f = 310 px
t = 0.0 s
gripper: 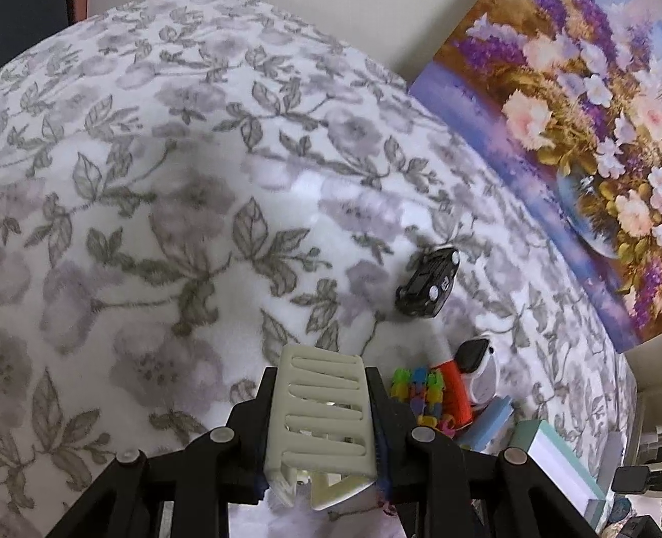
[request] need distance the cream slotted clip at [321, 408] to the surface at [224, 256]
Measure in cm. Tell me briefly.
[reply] Somewhere around 15 cm.
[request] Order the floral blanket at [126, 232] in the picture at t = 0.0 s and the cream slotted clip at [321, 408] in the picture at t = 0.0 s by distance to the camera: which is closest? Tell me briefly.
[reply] The cream slotted clip is closer.
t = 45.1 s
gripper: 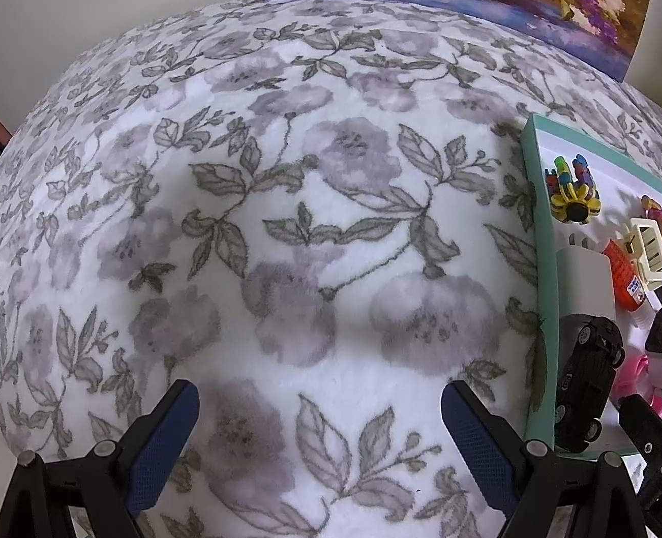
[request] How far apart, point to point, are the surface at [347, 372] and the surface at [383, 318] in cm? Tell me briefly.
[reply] Roughly 3 cm in a straight line.
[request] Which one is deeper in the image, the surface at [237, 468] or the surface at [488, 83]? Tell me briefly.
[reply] It would be the surface at [488, 83].
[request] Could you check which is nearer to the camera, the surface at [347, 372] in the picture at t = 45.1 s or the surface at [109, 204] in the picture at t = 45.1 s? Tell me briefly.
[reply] Should be the surface at [347, 372] in the picture at t = 45.1 s.
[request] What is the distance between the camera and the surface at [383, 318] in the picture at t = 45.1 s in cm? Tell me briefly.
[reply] It's roughly 16 cm from the lens.
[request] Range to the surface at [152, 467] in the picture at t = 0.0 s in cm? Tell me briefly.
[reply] Around 6 cm.
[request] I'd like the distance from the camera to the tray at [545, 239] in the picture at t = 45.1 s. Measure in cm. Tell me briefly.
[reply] It's about 15 cm away.
